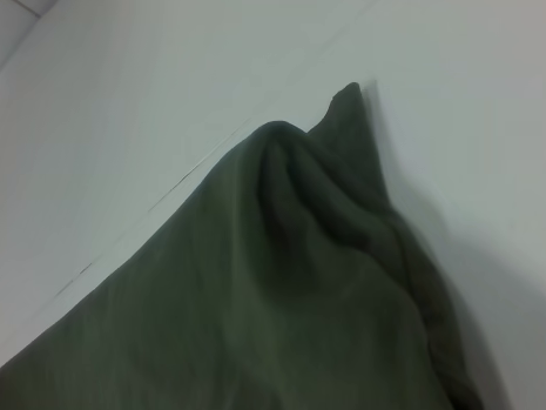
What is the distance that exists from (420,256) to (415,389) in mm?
58

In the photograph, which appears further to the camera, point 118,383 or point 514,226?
point 118,383

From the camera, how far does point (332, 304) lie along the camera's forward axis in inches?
10.49

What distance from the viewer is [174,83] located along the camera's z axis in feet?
1.783

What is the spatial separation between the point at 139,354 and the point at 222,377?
0.250 ft

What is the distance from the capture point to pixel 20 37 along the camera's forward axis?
103.0cm

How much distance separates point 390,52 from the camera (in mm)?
355

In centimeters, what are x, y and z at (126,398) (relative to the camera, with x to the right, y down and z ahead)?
(-7.8, 10.3, 37.3)

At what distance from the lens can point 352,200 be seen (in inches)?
11.82

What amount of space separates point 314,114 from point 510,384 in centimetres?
19.4

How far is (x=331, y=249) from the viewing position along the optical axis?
28.1 centimetres

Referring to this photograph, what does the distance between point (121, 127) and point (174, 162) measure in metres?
0.127

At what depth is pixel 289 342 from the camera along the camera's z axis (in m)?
0.271

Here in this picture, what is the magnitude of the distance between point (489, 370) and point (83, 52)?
647mm

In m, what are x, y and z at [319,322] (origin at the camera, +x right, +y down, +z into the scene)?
(0.018, 0.044, 0.265)

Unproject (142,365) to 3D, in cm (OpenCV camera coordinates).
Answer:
(-6.8, 8.5, 37.0)

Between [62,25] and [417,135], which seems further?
[62,25]

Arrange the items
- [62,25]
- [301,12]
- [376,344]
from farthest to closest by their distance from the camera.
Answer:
[62,25] > [301,12] > [376,344]

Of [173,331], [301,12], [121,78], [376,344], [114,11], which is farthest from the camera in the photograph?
[114,11]

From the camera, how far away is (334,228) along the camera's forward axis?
29.1 cm

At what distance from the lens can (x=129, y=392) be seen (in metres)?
0.372

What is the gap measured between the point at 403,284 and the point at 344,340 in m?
0.030

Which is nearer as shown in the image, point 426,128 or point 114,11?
point 426,128
